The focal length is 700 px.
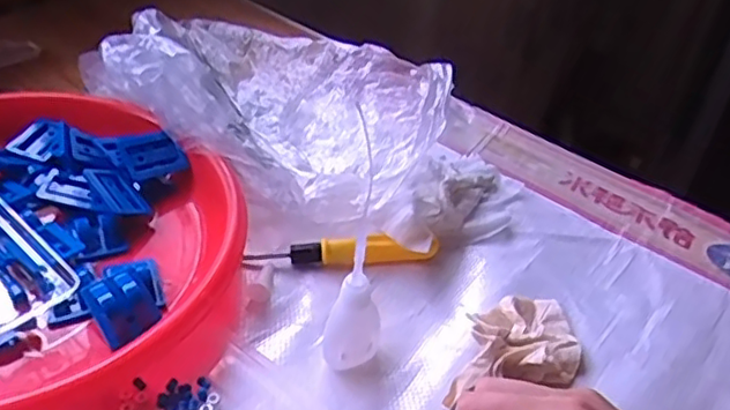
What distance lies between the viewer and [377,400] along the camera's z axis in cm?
40.0

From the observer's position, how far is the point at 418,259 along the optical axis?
476 mm

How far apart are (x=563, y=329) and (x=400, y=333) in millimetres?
104

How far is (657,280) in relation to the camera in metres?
0.500

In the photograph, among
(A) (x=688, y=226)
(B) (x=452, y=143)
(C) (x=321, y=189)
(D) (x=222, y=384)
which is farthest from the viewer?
(B) (x=452, y=143)

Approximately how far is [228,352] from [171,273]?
0.085 m

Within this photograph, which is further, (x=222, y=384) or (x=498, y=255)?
(x=498, y=255)

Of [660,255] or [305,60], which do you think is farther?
[305,60]

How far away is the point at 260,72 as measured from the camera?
596 mm

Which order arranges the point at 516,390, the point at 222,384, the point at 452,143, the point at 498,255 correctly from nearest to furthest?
1. the point at 516,390
2. the point at 222,384
3. the point at 498,255
4. the point at 452,143

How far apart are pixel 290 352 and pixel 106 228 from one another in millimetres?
159

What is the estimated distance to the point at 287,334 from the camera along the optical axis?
433 mm

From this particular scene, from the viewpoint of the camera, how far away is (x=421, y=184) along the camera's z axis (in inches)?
19.86

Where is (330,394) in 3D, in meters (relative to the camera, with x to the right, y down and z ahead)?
(-0.019, 0.108, 0.397)

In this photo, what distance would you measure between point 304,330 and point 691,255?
0.997 ft

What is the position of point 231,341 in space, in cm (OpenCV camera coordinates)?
(-8.0, 8.1, 41.6)

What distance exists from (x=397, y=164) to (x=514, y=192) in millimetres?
119

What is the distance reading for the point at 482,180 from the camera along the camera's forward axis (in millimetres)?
552

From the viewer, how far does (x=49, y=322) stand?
413 millimetres

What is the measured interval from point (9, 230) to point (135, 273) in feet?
0.270

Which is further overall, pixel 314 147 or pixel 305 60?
pixel 305 60

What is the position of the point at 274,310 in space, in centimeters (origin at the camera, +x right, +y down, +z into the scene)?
(-5.8, 6.7, 44.7)

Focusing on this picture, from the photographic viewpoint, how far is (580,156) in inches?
24.31
